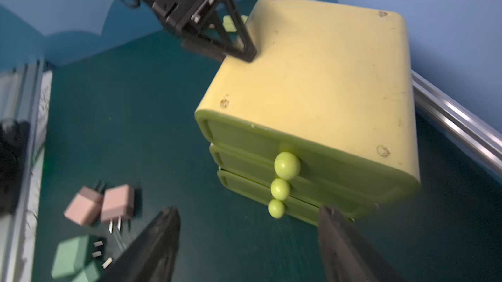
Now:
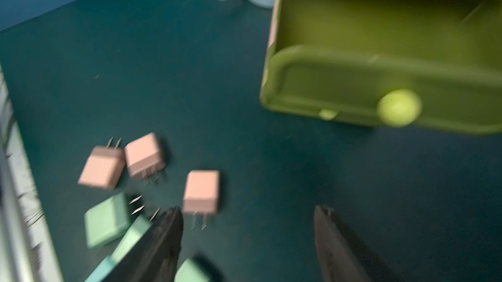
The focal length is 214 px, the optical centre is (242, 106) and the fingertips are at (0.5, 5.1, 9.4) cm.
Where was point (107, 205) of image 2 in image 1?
[74, 243]
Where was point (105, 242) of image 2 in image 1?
[64, 275]
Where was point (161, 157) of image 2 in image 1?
[127, 210]
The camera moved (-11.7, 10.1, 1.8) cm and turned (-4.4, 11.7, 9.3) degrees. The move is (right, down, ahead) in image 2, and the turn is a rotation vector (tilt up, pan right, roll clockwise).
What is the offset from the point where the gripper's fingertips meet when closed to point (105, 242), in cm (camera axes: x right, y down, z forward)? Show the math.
In image 1: (64, 275)
Lens distortion: small
Corrected for the turn = (64, 275) rotated by (4.4, -11.7, -9.3) degrees = (27, 313)
Parallax in x = 27 - 105 = -78 px
Pixels from centre = 27 - 242 = -215 px
Depth = (focal length * move right - pixels from centre * move ahead) / parallax = (214 * (-11.7) - (-215) * 1.8) / (-78) = (-2503.8 - (-387)) / (-78) = -2116.8 / (-78) = 27.1 cm
Right of the camera ≈ -17.3 cm
Down from the camera ≈ 16.2 cm
Offset = (right, down, depth) - fingertips = (-17.3, 16.2, 27.1) - (0.5, 5.1, 9.4) = (-17.8, 11.1, 17.7) cm
Would closing now pinch that exact spot? no
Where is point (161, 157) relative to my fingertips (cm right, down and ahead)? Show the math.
In image 1: (127, 210)
Lens distortion: small
Corrected for the turn = (127, 210) rotated by (4.4, -11.7, -9.3) degrees = (89, 225)
Parallax in x = 89 - 161 = -72 px
Pixels from centre = 89 - 242 = -153 px
Depth = (focal length * move right - pixels from centre * move ahead) / parallax = (214 * (-11.7) - (-153) * 1.8) / (-72) = (-2503.8 - (-275.4)) / (-72) = -2228.4 / (-72) = 31.0 cm
Right of the camera ≈ -11.8 cm
Down from the camera ≈ 7.0 cm
Offset = (right, down, depth) - fingertips = (-11.8, 7.0, 31.0) - (0.5, 5.1, 9.4) = (-12.3, 1.9, 21.6) cm
Would closing now pinch that exact spot? no
